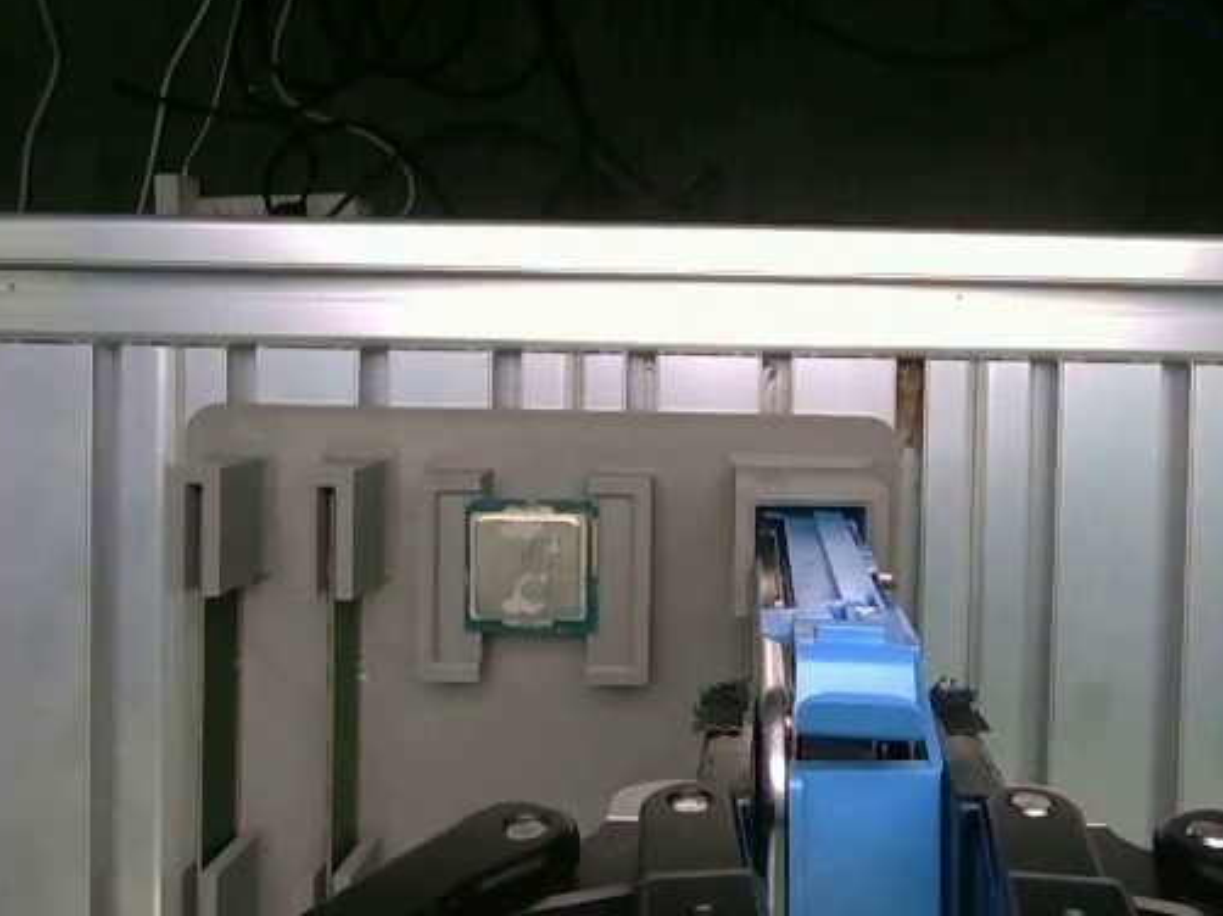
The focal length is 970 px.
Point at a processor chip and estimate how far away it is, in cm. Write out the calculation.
Position in the image: (529, 549)
Edge pixels: (532, 503), (532, 632)
Apparent size = 632 − 503 = 129 px
True size ≈ 3.6 cm
Distance = focal length × true size ÷ apparent size = 970 × 3.6 ÷ 129 = 27.1 cm
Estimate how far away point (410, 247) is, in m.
0.285
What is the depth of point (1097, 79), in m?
1.114
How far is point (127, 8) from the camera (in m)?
1.117
